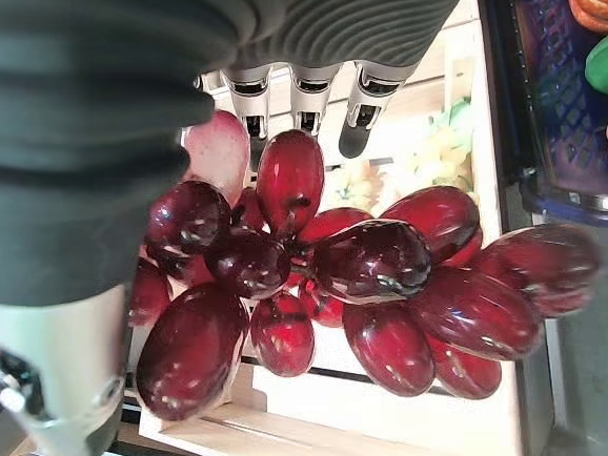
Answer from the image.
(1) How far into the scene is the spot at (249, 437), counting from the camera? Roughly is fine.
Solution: approximately 0.37 meters
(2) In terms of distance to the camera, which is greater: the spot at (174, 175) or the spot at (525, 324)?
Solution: the spot at (525, 324)
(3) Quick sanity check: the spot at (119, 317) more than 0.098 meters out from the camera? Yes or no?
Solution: no
